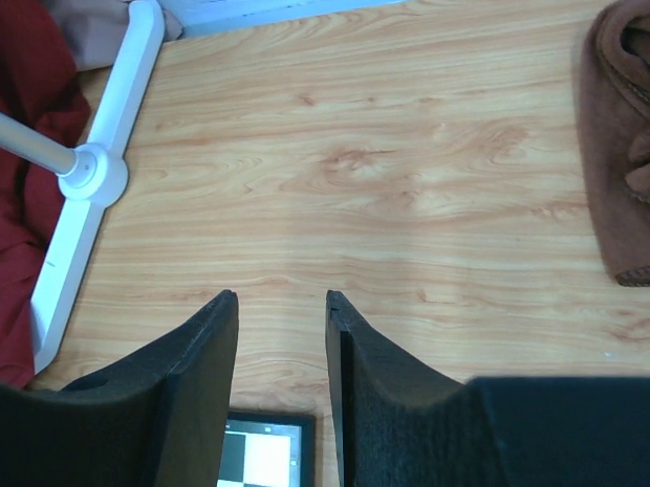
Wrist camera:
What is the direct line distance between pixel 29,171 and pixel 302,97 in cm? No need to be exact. 27 centimeters
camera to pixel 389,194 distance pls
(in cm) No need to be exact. 35 centimeters
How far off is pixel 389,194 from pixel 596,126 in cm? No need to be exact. 15 centimeters
